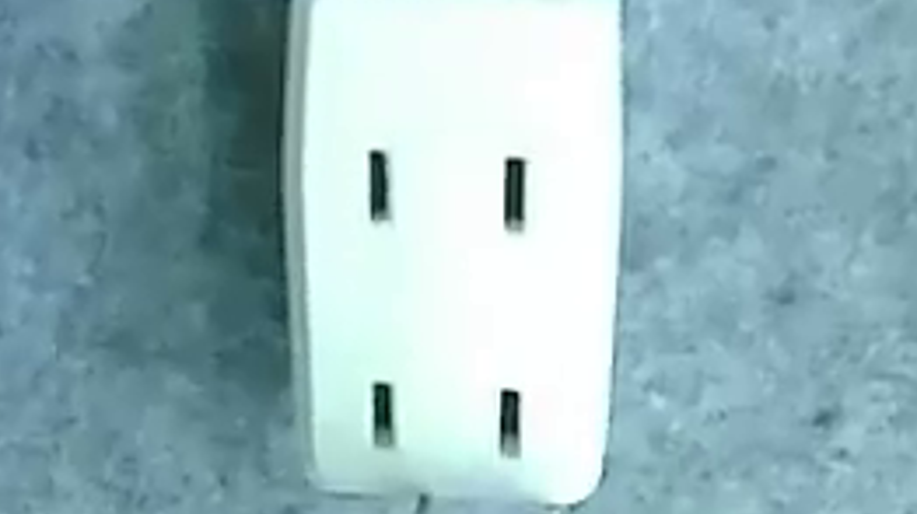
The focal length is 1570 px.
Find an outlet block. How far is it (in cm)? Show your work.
Location: (453, 225)
Edge pixels: (285, 183), (621, 183)
Size in the image = 621 − 285 = 336 px
Real size ≈ 3.0 cm
Depth = focal length × real size ÷ size in the image = 1570 × 3.0 ÷ 336 = 14.0 cm
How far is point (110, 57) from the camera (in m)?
0.153
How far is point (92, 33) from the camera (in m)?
0.152
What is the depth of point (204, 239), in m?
0.161
